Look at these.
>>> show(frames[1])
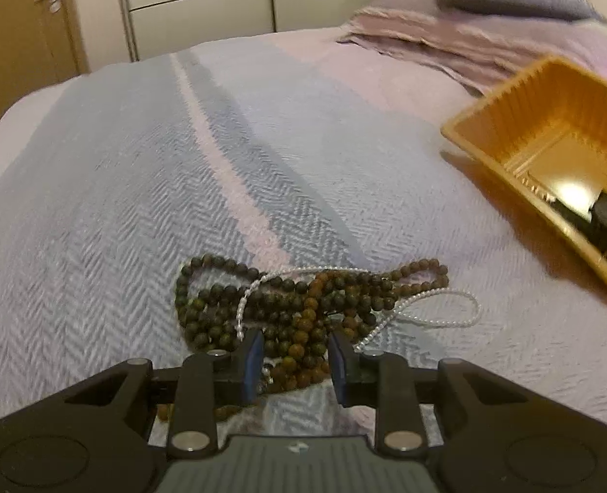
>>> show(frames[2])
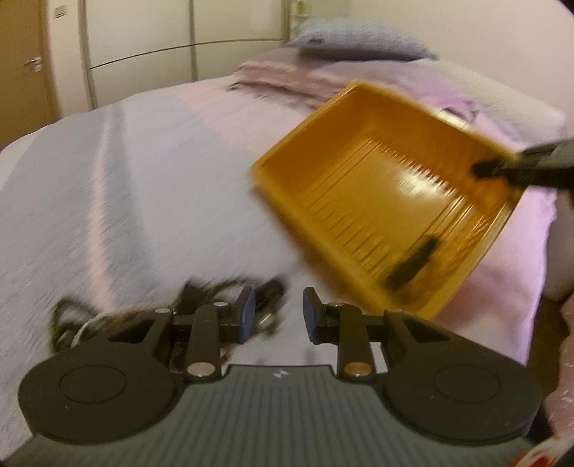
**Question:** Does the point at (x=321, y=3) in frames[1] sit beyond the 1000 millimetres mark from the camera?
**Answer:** Yes

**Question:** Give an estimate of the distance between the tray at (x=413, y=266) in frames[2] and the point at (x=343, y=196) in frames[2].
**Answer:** Approx. 137 millimetres

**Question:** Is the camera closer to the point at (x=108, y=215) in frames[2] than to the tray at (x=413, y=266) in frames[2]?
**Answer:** No

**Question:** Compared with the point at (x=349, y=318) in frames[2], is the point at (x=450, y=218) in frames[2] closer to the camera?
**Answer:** No

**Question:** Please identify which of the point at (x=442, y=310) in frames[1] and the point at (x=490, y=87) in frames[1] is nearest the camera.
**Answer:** The point at (x=442, y=310) in frames[1]

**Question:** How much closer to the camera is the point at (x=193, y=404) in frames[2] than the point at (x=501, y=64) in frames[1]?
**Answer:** 503 millimetres

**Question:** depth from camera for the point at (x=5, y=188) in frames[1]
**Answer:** Approx. 370 millimetres

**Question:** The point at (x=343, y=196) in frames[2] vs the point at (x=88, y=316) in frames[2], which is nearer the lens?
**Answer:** The point at (x=88, y=316) in frames[2]

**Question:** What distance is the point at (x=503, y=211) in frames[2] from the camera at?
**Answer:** Approx. 172 millimetres

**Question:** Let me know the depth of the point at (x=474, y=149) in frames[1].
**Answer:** Approx. 303 millimetres

